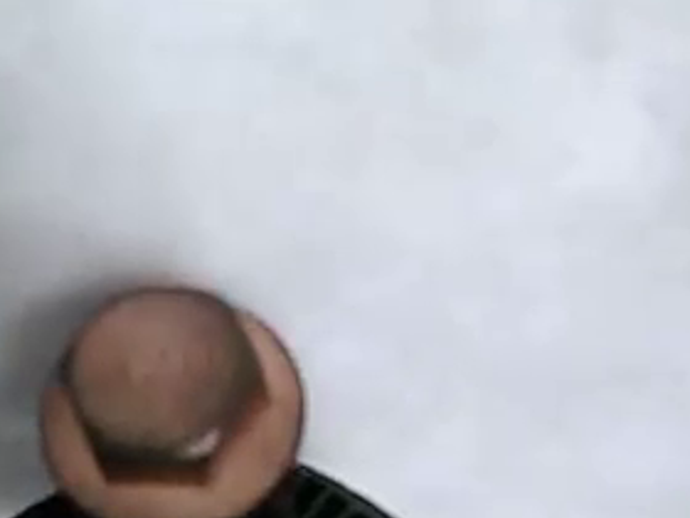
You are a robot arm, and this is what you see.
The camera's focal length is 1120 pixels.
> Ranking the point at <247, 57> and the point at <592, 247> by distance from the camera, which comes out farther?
point at <592, 247>
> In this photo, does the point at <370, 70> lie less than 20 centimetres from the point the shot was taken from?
Yep
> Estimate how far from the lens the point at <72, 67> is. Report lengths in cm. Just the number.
9.1
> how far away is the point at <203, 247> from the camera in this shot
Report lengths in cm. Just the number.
11.0
